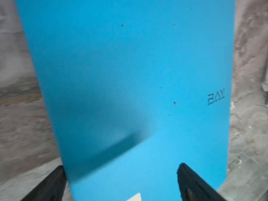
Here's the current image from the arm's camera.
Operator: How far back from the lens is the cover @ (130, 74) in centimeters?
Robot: 10.1
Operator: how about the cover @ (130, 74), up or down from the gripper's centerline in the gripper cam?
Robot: up
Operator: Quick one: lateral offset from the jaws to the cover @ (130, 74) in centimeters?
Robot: right: 0.8
